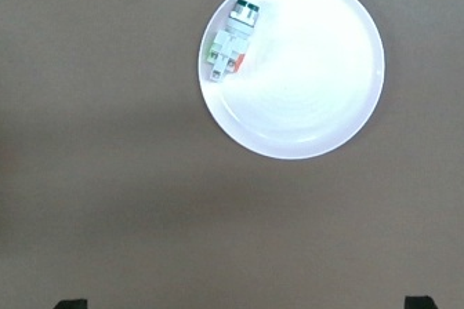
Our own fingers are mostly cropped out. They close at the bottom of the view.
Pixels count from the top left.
Query: From the tips of the fingers, how far is it to the plate near [304, 90]?
Options: 639 mm | 393 mm
Result: 393 mm
